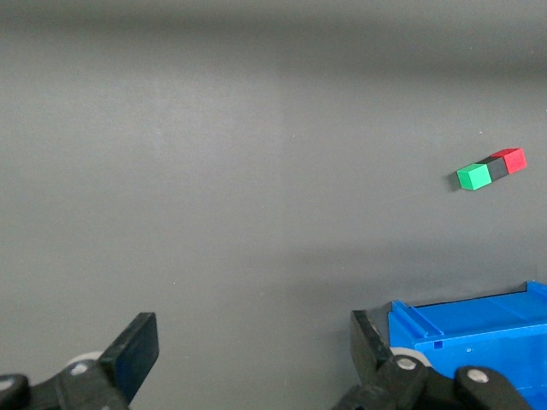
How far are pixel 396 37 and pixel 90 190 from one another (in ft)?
1.97

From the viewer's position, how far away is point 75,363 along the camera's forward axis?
0.11m

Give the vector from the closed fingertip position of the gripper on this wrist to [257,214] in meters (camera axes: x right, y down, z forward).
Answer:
(-0.023, -0.051, 0.431)

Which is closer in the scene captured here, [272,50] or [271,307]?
[272,50]

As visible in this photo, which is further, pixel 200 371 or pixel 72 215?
pixel 200 371

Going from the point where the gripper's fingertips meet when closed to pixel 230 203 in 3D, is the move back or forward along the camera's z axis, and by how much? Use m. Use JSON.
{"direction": "forward", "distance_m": 0.426}

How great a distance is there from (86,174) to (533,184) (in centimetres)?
82.0

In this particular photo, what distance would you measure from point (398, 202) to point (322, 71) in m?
0.27

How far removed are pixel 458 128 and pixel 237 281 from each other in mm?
494

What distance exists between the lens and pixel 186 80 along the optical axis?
0.56 meters

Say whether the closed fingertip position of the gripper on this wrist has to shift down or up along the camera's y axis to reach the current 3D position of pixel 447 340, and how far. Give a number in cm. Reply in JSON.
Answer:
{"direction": "down", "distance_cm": 13.6}

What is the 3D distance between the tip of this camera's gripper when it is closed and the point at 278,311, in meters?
0.47

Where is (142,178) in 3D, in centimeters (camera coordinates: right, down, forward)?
(-23.3, -5.3, 57.6)

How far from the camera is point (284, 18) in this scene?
1.851 feet

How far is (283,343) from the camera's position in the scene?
623 millimetres

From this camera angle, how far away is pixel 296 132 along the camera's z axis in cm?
58.5

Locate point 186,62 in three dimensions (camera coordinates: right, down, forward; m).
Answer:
(-0.152, -0.249, 0.562)

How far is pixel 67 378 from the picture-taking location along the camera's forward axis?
0.10 m

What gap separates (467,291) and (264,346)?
1.325 ft

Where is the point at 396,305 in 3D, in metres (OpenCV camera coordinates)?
(0.223, 0.180, 0.614)

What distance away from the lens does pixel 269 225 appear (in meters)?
0.60

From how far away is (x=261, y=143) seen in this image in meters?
0.58

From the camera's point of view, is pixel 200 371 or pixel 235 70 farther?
pixel 200 371

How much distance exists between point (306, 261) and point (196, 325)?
0.771 feet

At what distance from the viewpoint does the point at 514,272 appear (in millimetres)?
640
